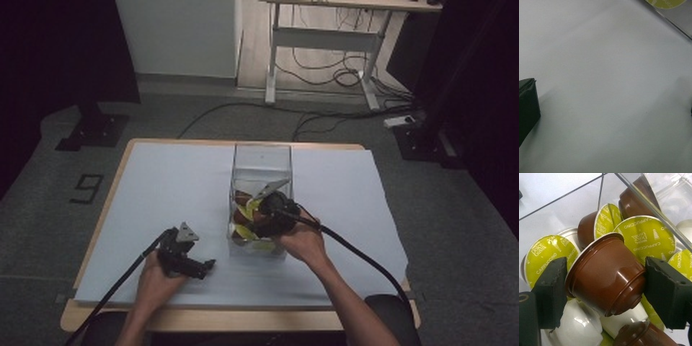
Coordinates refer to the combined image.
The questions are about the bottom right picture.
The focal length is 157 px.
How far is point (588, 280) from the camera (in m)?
0.083
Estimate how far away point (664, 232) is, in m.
0.120
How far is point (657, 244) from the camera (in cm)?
12.6
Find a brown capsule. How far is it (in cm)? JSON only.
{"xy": [605, 277], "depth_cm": 8.1}
